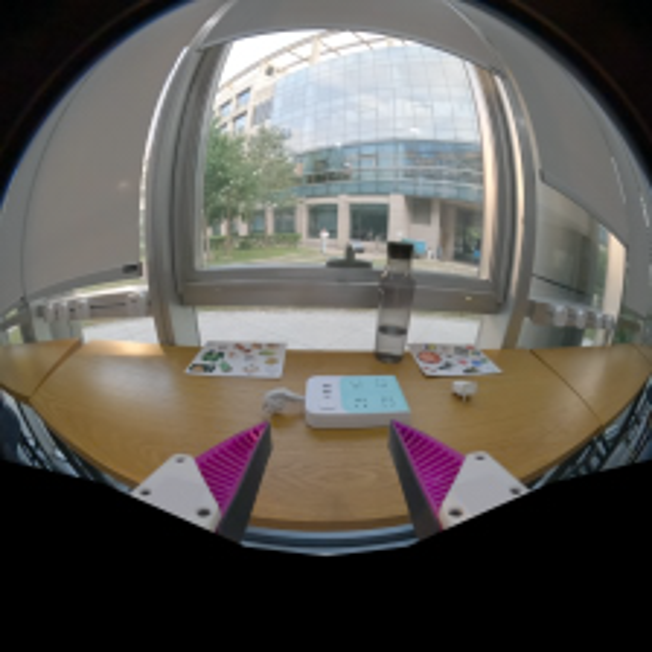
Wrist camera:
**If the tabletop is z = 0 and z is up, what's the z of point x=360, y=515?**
0.0 cm

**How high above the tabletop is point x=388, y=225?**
28.9 cm

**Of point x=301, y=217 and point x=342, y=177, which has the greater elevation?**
point x=342, y=177

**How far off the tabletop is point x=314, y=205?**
33.4 cm

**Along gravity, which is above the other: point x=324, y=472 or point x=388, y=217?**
point x=388, y=217

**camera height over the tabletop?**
27.6 cm

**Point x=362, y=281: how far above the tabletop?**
14.5 cm

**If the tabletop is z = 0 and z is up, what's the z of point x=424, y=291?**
13.3 cm

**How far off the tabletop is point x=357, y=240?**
24.2 cm

